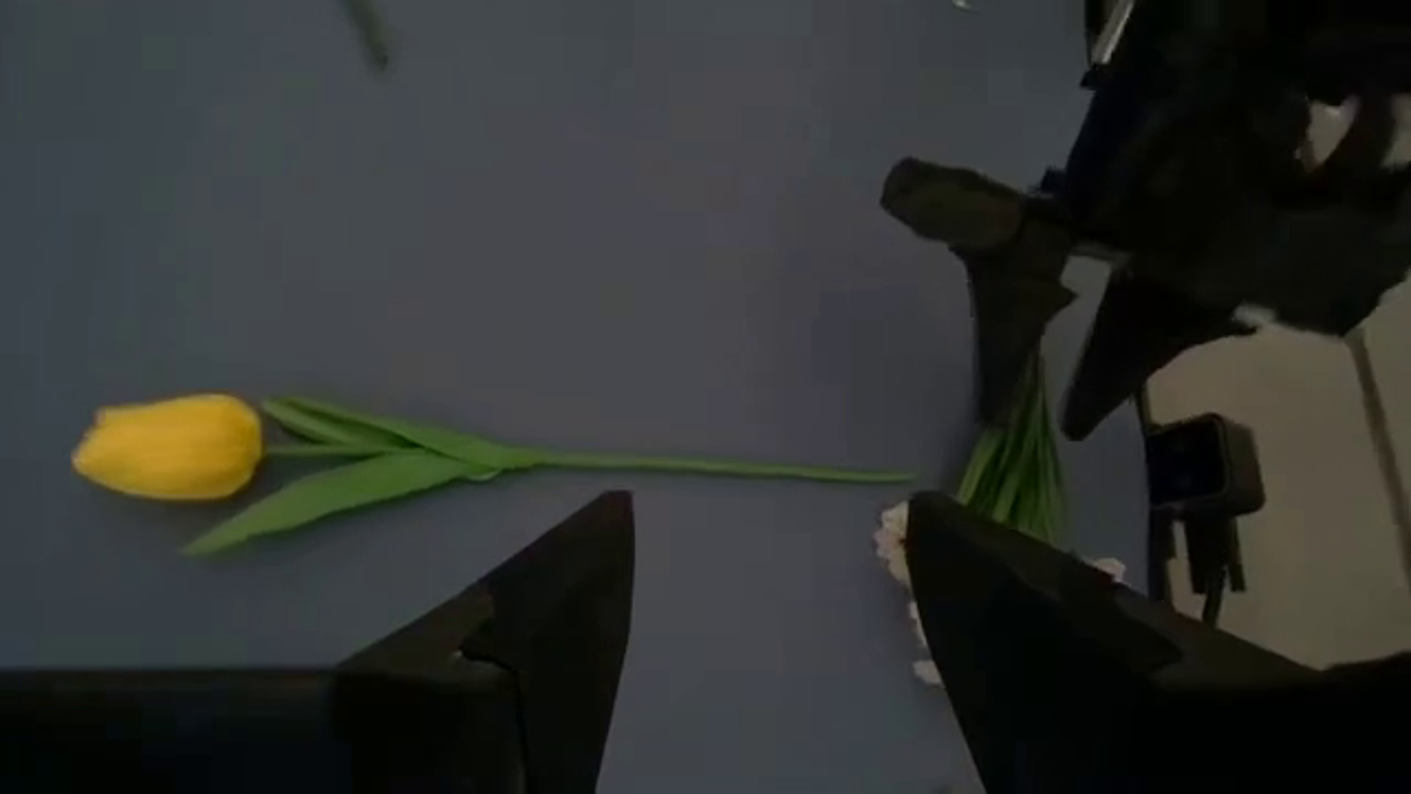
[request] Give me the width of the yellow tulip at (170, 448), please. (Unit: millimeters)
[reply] 33 mm
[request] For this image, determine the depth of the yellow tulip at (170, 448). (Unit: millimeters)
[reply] 219 mm
